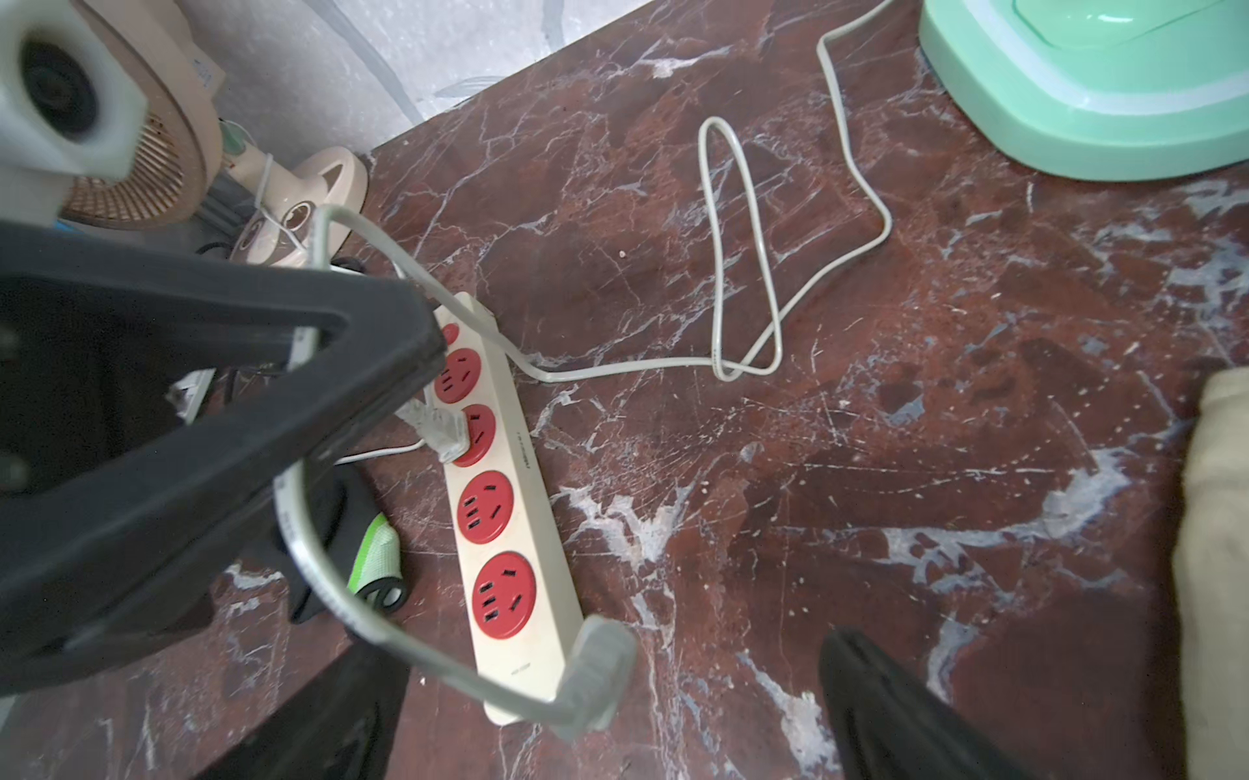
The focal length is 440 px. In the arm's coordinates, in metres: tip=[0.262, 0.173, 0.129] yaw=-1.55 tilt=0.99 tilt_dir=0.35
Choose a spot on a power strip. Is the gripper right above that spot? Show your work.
Power strip: at (522, 605)
Spot straight below the gripper: (734, 635)
Offset right in the image: about -0.090 m
Offset up in the image: about 0.011 m
Image right, in the arm's axes = (cos(yaw), sin(yaw)) = (cos(-1.55), sin(-1.55)) = (0.021, -1.000)
Image up, in the arm's axes = (-sin(yaw), cos(yaw)) = (1.000, 0.021)
Move = offset right * image right + offset up * image up = -0.090 * (0.021, -1.000) + 0.011 * (1.000, 0.021) = (0.009, 0.090) m
Target = tip + move = (0.262, 0.173) + (0.009, 0.090) = (0.271, 0.263) m
Distance to move = sqrt(0.009^2 + 0.090^2) = 0.090 m
Lined up (within 0.02 m)? 0.090 >= 0.02, so no
